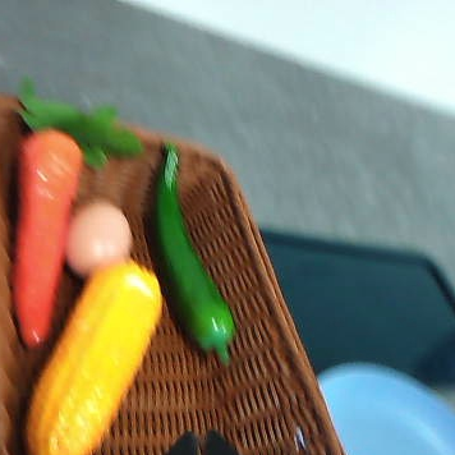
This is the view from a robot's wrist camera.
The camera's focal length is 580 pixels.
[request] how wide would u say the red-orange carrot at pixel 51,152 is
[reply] 0.029 metres
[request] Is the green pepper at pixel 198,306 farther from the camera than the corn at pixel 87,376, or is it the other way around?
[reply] The green pepper
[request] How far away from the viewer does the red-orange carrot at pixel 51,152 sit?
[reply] 0.362 metres
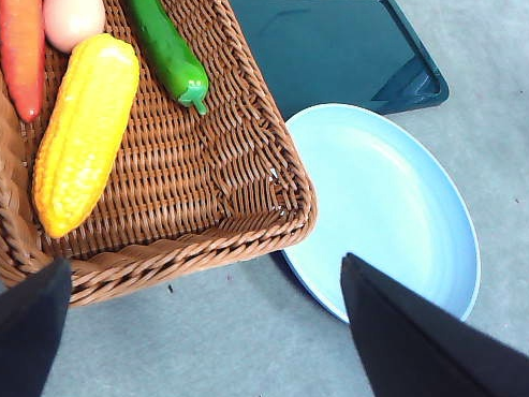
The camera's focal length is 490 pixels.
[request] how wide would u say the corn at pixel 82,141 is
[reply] 0.043 metres
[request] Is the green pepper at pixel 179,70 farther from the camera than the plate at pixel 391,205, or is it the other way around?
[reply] The plate
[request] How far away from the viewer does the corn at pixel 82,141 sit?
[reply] 0.281 metres
